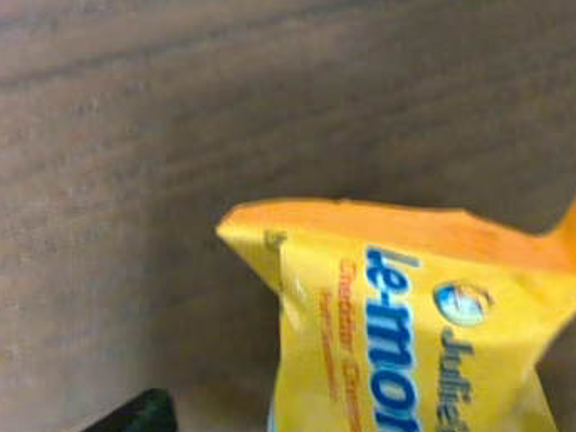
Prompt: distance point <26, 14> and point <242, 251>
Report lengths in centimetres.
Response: approximately 7.1 centimetres

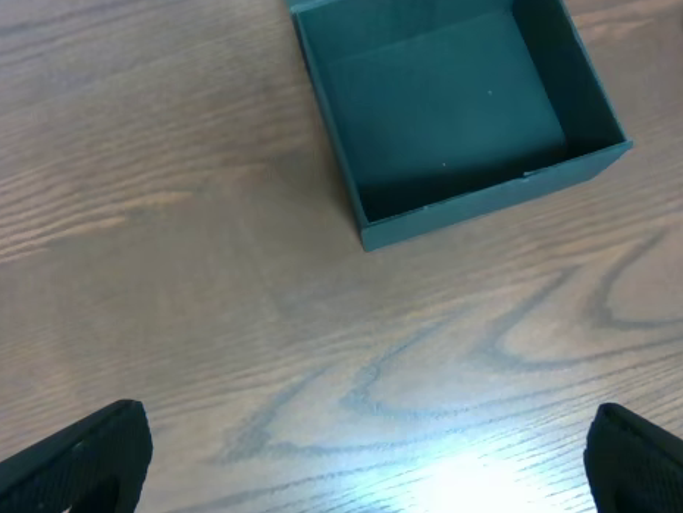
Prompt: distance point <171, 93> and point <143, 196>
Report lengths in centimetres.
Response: approximately 10.1 centimetres

